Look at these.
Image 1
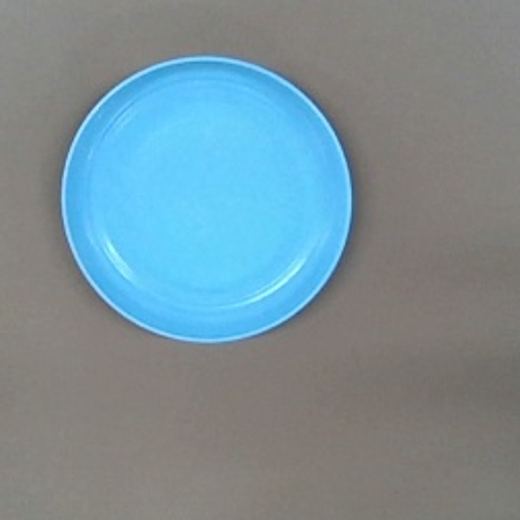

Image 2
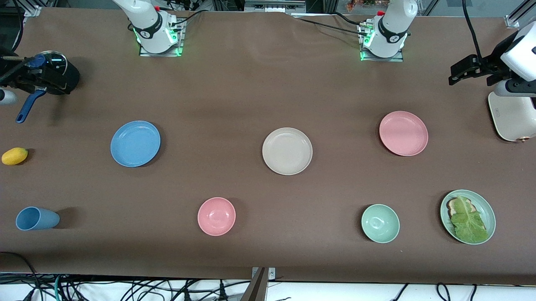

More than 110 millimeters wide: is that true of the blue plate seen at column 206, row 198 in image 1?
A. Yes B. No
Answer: A.
